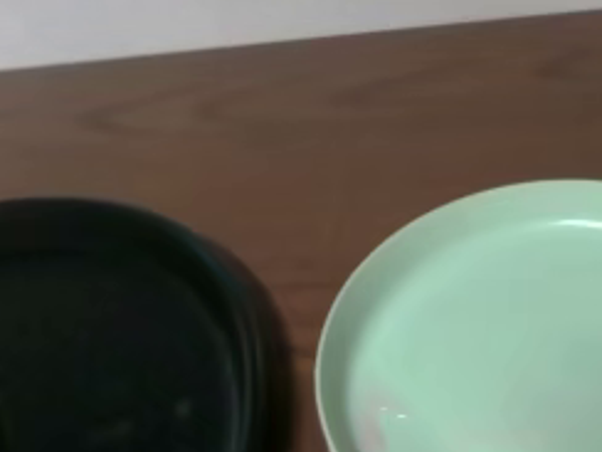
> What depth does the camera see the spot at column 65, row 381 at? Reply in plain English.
The distance between the lens and the spot at column 65, row 381 is 369 mm.
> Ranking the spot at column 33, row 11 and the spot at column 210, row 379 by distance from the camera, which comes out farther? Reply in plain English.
Of the spot at column 33, row 11 and the spot at column 210, row 379, the more distant from the viewpoint is the spot at column 33, row 11.
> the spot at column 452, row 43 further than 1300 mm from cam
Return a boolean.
false
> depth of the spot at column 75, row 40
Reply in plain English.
Seen from the camera, the spot at column 75, row 40 lies at a depth of 676 mm.
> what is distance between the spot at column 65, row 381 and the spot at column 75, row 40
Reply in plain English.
As the crow flies, the spot at column 65, row 381 to the spot at column 75, row 40 is 388 mm.
